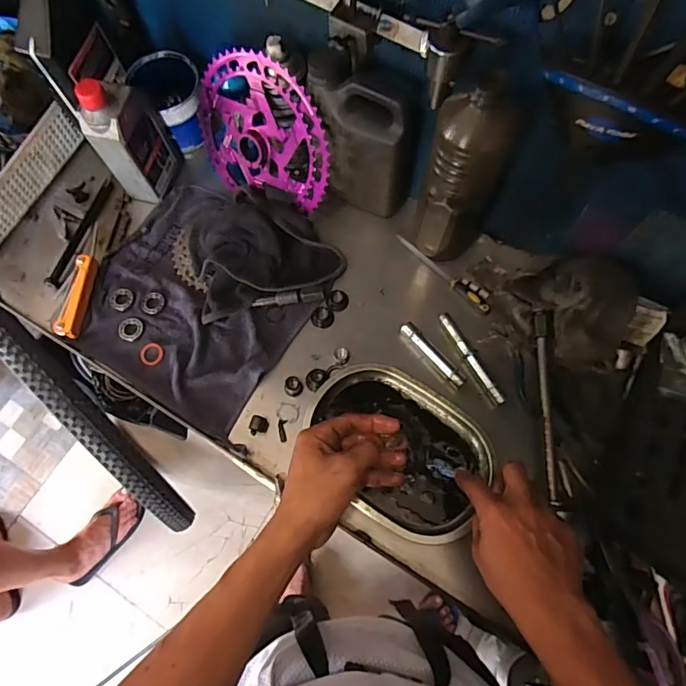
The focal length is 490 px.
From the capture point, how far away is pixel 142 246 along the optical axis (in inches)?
26.49

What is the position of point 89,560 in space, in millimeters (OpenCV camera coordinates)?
(-663, 569, 1280)

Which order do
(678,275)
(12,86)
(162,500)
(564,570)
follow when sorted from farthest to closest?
(162,500) > (12,86) > (678,275) > (564,570)

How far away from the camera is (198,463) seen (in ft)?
4.49

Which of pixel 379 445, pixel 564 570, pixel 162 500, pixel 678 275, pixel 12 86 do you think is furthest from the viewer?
pixel 162 500

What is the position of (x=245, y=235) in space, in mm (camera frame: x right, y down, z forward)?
(-125, -137, 623)

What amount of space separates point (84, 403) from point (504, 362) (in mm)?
652

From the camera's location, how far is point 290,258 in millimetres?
643

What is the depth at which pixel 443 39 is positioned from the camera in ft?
1.45

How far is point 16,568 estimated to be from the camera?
105.6 cm

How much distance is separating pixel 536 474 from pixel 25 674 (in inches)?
60.35

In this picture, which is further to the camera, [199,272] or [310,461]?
[199,272]

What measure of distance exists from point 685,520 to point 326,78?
22.77 inches

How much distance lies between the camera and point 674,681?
0.48 m

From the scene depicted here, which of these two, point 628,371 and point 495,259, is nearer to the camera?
point 628,371

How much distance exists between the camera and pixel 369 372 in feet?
1.93

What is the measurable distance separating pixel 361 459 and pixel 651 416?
0.33 meters

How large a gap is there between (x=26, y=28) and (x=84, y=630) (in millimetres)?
1403

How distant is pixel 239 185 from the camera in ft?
2.21

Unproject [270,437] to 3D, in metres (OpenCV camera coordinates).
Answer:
(-0.087, 0.113, 0.587)

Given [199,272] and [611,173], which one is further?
[199,272]

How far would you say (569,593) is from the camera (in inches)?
15.77

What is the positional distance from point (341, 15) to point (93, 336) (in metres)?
0.47
